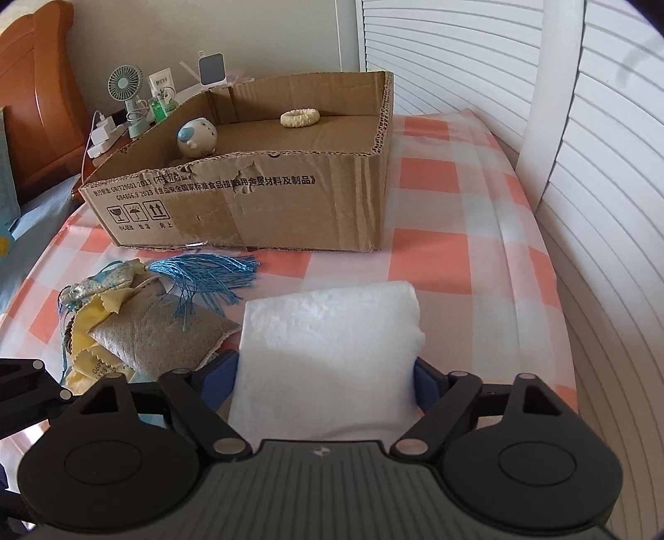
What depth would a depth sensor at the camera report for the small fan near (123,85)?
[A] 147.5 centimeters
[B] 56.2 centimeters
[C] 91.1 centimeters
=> [B] 56.2 centimeters
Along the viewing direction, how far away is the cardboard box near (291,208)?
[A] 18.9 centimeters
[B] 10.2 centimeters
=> [A] 18.9 centimeters
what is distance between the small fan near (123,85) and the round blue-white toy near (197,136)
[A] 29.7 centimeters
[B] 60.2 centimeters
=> [B] 60.2 centimeters
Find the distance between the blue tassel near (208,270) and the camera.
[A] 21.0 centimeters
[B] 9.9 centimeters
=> [A] 21.0 centimeters
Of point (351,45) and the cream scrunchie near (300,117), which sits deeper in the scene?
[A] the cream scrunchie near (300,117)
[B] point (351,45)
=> [B] point (351,45)
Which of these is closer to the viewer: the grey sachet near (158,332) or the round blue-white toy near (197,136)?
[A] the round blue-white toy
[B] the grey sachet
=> [B] the grey sachet
